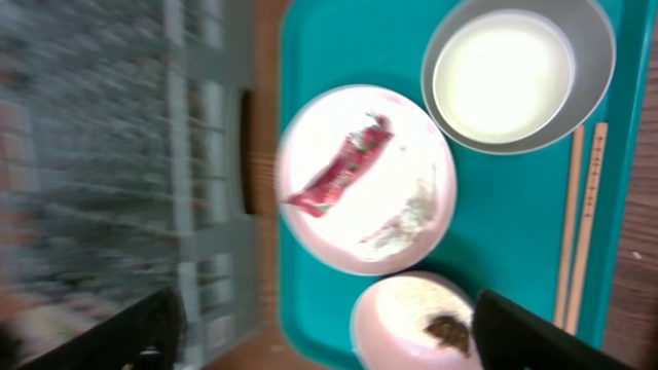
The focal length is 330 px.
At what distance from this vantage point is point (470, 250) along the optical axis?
305 mm

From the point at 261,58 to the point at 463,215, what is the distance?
0.282 metres

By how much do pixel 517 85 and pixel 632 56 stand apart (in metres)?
0.071

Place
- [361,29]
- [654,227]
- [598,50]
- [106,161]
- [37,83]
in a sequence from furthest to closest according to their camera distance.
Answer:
1. [37,83]
2. [106,161]
3. [361,29]
4. [654,227]
5. [598,50]

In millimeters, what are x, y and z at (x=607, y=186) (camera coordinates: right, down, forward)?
(210, 2, 246)

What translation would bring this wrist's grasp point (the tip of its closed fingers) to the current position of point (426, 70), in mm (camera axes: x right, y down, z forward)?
(79, -123, 165)

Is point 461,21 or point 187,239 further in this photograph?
point 187,239

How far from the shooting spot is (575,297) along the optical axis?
26.7 centimetres

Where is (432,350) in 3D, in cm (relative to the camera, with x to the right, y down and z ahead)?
(10.3, 16.3, 32.3)

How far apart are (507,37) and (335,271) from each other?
27.5 cm

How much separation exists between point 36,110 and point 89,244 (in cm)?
25.2

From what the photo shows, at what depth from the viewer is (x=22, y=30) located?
0.539m

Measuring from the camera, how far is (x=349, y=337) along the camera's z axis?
37.7 centimetres

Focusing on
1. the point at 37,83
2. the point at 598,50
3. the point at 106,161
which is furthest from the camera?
the point at 37,83

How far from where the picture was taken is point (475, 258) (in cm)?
30.4

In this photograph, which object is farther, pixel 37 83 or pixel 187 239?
pixel 37 83

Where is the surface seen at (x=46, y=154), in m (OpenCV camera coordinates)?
(-0.486, -0.050, 0.574)

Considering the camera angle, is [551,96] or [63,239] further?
[63,239]

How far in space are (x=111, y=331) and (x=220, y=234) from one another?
32.0cm

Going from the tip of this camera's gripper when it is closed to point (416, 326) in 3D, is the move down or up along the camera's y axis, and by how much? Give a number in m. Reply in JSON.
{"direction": "down", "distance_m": 0.105}

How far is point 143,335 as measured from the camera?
2.95 inches

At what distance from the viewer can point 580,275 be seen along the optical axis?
26.4 cm

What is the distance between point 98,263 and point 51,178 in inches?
7.04

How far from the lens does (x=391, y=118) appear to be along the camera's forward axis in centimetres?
30.9

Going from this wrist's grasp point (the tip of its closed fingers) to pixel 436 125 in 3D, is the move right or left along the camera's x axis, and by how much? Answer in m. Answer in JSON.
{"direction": "right", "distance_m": 0.094}

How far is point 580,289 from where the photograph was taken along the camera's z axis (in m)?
0.265

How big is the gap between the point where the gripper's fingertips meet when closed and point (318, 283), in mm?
304
